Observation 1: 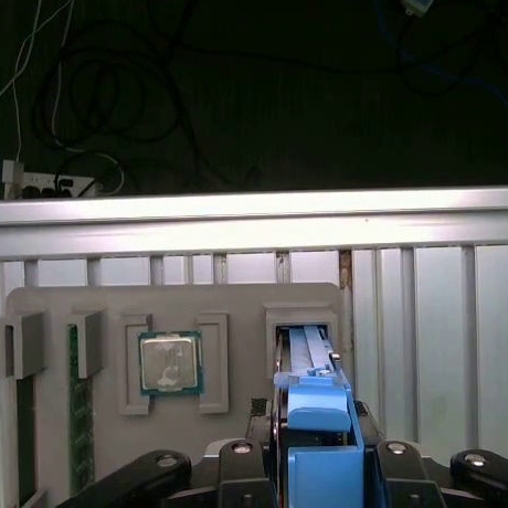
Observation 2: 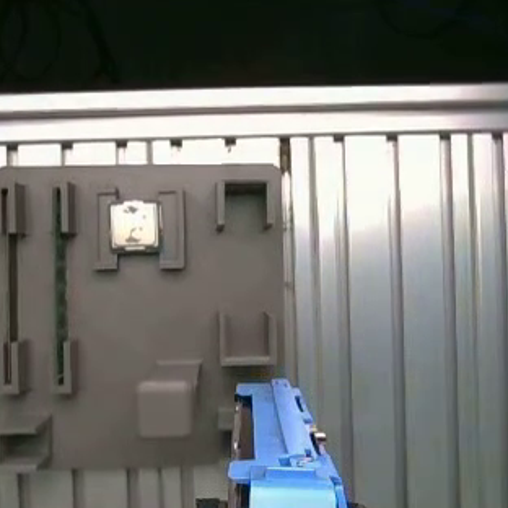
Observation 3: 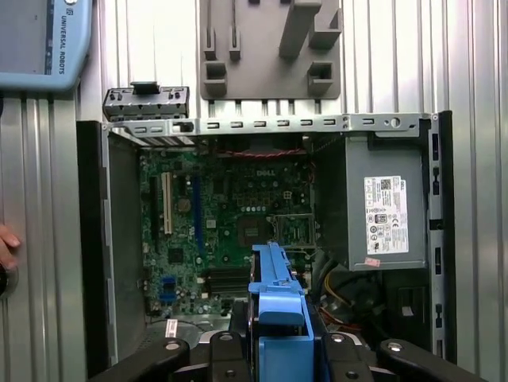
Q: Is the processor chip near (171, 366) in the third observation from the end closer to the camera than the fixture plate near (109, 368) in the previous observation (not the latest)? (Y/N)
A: Y
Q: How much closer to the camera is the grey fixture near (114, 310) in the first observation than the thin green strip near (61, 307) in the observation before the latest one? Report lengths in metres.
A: 0.189 metres
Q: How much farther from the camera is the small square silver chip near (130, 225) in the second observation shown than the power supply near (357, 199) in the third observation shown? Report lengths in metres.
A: 0.135 metres
